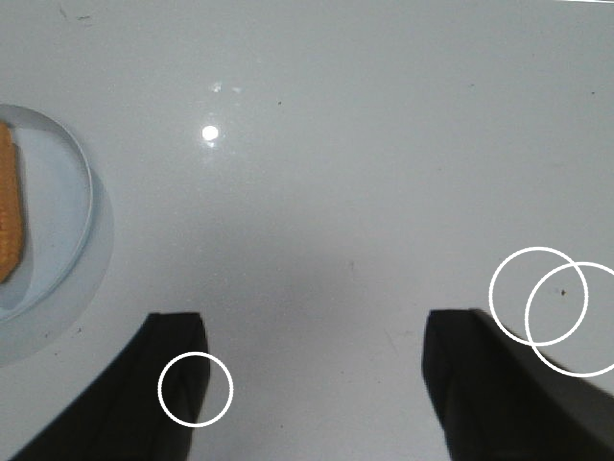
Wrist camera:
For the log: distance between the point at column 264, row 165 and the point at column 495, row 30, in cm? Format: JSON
{"answer_cm": 23.9}
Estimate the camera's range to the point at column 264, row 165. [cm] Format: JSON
{"answer_cm": 37.9}
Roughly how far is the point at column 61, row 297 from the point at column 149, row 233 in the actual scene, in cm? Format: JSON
{"answer_cm": 7.5}
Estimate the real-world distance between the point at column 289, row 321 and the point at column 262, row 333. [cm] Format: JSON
{"answer_cm": 2.1}
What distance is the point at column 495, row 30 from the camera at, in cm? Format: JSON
{"answer_cm": 41.9}
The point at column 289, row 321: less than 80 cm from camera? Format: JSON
{"answer": true}
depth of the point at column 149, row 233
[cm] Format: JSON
{"answer_cm": 36.1}
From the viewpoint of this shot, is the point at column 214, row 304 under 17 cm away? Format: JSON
{"answer": false}
